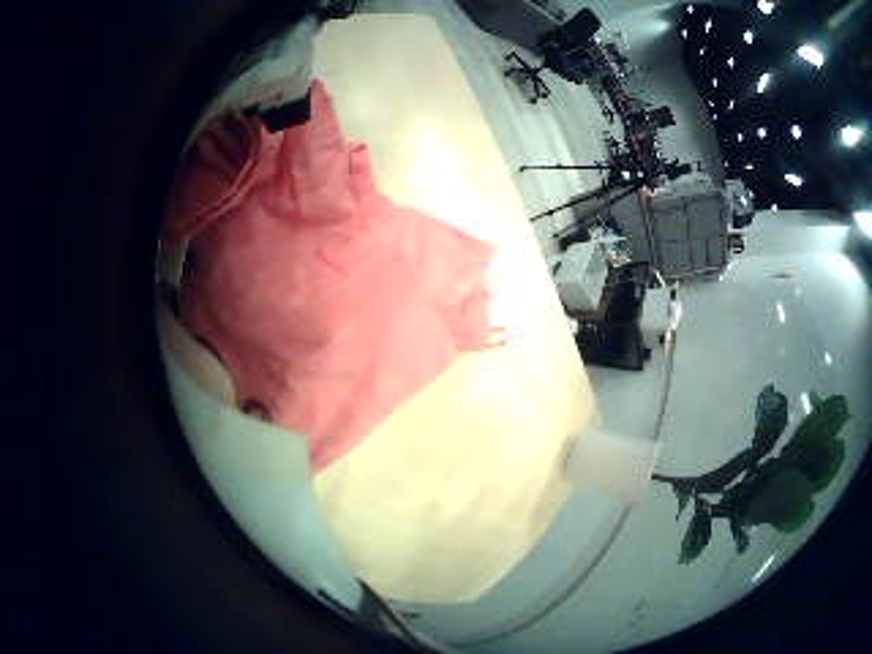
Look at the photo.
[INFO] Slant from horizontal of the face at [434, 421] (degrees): 0°
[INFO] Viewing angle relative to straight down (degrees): 23°
